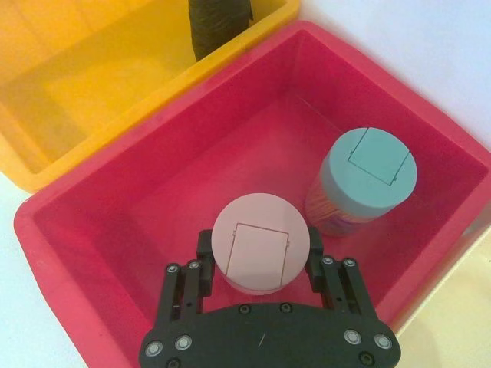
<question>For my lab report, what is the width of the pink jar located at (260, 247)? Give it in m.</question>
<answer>~0.049 metres</answer>
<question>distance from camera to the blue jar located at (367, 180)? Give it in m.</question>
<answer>~0.162 metres</answer>
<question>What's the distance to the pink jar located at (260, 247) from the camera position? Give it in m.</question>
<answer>~0.149 metres</answer>
